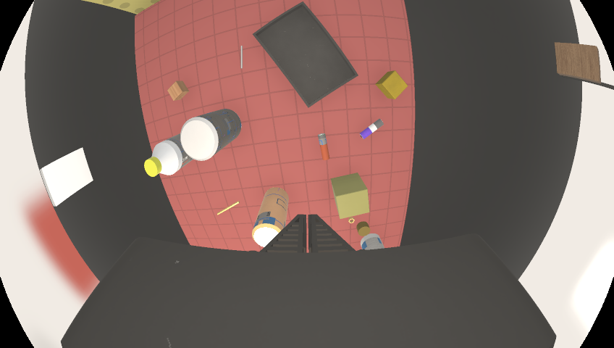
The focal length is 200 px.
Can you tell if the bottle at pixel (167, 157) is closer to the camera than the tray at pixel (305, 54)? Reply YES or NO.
YES.

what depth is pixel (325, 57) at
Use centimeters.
32.0 centimeters.

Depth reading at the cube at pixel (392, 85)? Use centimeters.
30.7 centimeters.

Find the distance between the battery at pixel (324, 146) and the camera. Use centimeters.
37.5 centimeters.

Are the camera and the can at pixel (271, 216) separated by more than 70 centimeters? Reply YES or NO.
NO.

